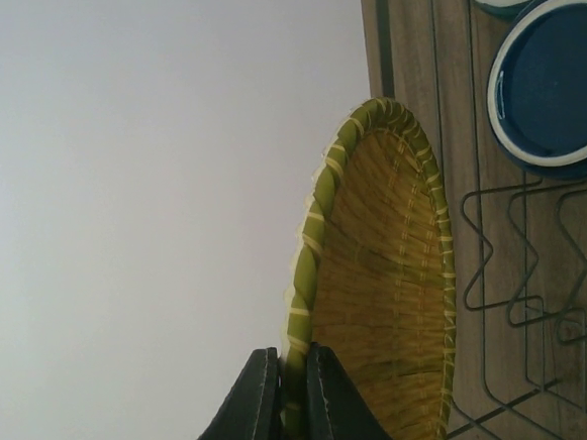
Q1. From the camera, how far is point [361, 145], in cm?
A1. 14.2

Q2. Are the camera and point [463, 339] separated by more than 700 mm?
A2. Nope

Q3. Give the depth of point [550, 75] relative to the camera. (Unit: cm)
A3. 17.3

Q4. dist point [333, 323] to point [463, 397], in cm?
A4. 34.5

